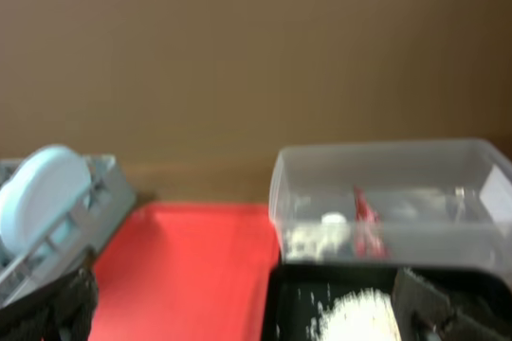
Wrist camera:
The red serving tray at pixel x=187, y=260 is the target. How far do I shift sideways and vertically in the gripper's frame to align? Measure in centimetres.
Go 9.5 centimeters to the left and 27.0 centimeters down.

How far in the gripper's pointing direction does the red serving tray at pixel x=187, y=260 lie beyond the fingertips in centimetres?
About 31.9 centimeters.

